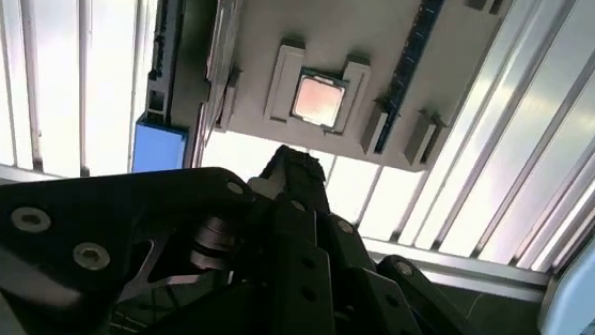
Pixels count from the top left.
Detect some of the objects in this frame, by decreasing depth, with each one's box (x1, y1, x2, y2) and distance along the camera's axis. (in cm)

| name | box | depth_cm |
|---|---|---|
| square CPU chip | [292, 72, 346, 127] | 30.5 |
| blue plastic part | [132, 122, 188, 172] | 17.1 |

